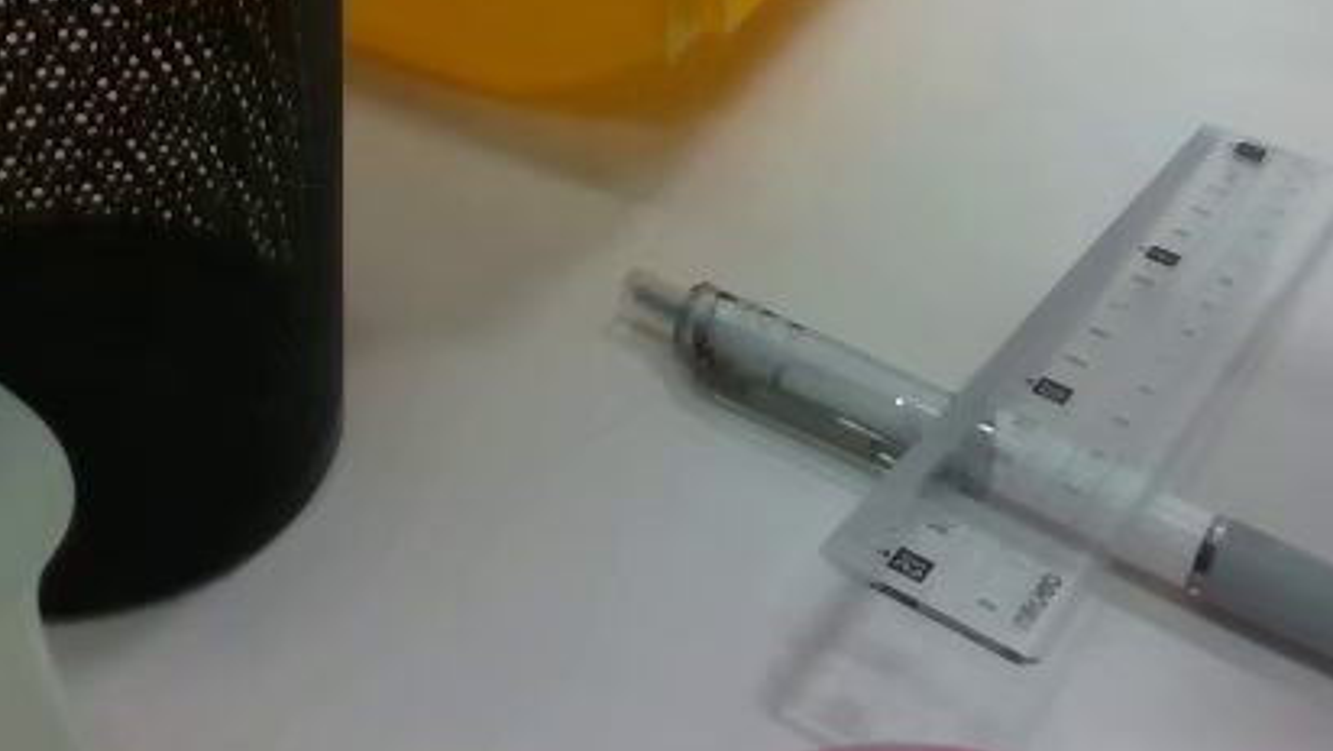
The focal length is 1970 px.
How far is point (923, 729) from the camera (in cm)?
25.5
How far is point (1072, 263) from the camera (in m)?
0.340
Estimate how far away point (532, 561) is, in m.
0.276
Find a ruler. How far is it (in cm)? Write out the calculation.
Pixel: (988, 526)
Edge pixels: (1028, 323), (1186, 435)
Apparent size = √((1186 - 1028)² + (435 - 323)²) = 194 px
Physical size ≈ 2.9 cm
Distance = focal length × physical size / apparent size = 1970 × 2.9 / 194 = 29.4 cm
